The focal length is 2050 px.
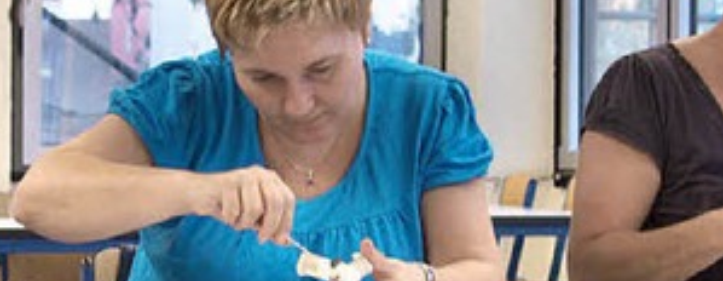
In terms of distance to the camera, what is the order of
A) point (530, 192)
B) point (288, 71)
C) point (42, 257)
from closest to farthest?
point (288, 71)
point (42, 257)
point (530, 192)

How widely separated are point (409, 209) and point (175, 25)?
5.86m

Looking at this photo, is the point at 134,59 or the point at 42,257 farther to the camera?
the point at 134,59

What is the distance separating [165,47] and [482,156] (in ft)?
19.1

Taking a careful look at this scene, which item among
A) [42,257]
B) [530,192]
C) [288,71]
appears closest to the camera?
[288,71]

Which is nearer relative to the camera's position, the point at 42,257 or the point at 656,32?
the point at 42,257

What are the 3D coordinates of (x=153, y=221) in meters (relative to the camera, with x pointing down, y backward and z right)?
(0.09, -2.33, -0.24)

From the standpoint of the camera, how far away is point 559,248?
6.76 m

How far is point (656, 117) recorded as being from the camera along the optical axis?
273cm

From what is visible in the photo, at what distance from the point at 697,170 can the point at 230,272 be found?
0.66 meters

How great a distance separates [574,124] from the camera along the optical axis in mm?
8295

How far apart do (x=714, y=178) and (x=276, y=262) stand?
623mm

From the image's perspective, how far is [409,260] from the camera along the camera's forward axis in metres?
2.55

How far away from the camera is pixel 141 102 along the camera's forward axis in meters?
2.52

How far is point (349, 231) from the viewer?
250cm

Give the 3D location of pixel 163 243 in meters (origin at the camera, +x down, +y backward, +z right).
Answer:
(0.13, -2.51, -0.24)

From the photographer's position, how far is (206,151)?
256 centimetres

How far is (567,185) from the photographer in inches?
319

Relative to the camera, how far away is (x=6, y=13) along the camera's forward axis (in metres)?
8.06

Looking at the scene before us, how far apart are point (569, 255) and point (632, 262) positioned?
6.1 inches

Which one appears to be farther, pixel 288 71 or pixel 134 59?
pixel 134 59

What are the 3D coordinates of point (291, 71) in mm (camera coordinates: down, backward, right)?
(-78, -2335, -80)

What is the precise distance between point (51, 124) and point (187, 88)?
18.8 feet
